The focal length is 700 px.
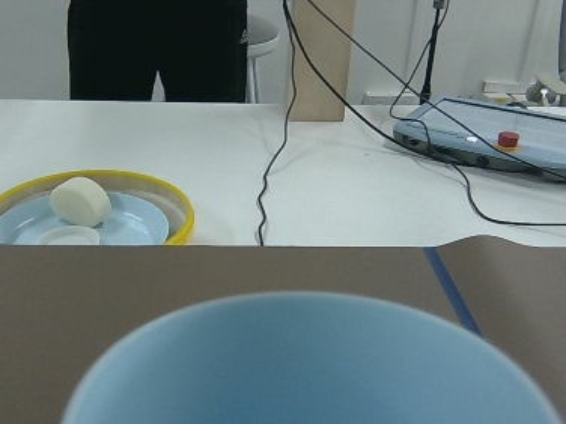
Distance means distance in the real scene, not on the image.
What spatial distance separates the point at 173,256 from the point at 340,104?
2.106 feet

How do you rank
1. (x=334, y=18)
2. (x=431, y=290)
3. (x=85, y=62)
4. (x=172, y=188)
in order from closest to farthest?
(x=431, y=290) < (x=172, y=188) < (x=334, y=18) < (x=85, y=62)

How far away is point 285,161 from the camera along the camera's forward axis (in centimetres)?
106.8

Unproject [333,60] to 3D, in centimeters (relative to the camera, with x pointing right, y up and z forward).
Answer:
(8.1, 24.4, 113.6)

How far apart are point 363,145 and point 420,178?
0.470ft

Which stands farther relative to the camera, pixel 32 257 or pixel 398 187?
pixel 398 187

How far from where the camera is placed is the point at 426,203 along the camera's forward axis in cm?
93.8

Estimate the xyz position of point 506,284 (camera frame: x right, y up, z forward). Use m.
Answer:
(0.176, -0.058, 0.564)

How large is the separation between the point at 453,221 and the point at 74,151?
0.609 metres

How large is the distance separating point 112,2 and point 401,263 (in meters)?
0.903

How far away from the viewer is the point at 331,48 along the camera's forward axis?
112.9 centimetres

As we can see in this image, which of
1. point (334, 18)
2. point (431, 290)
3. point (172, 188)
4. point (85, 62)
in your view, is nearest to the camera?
point (431, 290)

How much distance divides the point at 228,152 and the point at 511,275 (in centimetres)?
61.0

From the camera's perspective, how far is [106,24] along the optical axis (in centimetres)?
129.4

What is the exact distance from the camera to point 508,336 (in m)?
0.504

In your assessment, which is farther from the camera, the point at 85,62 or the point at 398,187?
the point at 85,62

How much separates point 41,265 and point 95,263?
4.6 cm

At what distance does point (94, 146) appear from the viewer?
3.740 feet

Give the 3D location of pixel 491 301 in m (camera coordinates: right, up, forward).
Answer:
(0.158, -0.068, 0.543)

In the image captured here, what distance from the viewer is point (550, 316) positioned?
526 millimetres

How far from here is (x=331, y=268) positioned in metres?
0.586

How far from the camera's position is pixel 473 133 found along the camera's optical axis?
107.3cm
